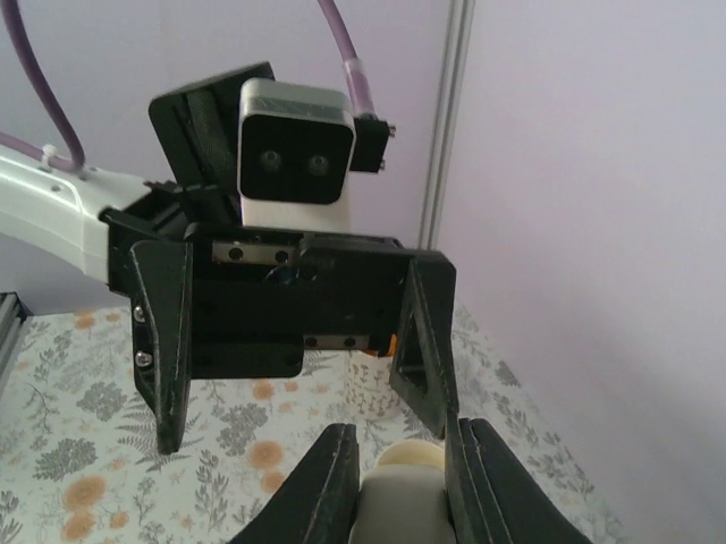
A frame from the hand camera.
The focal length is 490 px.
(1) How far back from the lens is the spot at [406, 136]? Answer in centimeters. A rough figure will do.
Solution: Maybe 87 centimeters.
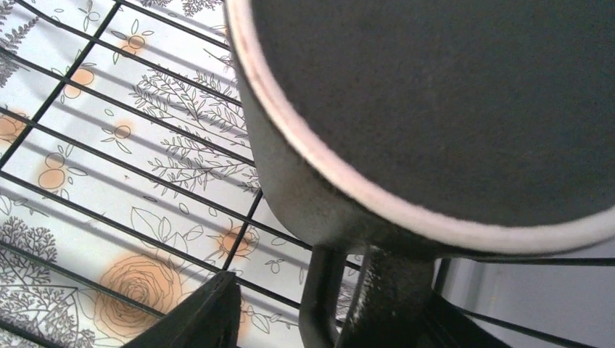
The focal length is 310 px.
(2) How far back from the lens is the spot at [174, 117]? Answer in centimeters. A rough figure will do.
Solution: Maybe 18 centimeters.
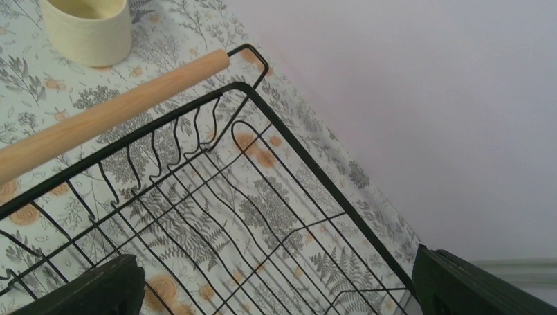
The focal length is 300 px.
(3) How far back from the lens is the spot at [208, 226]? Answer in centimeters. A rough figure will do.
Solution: Maybe 41 centimeters.
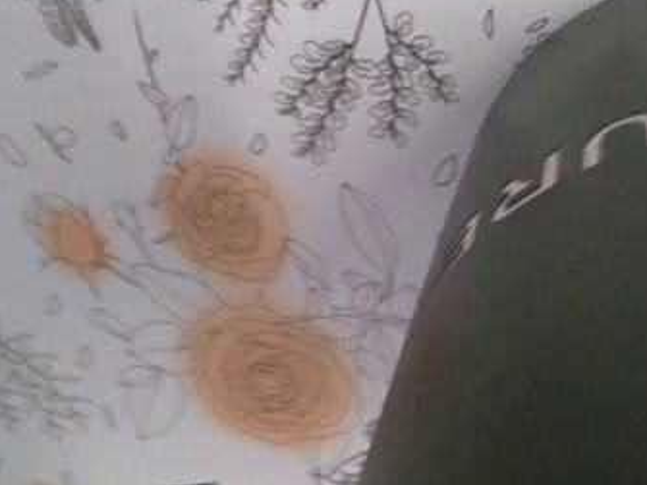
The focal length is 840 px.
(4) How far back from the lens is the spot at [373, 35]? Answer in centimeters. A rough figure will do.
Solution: Maybe 15 centimeters.
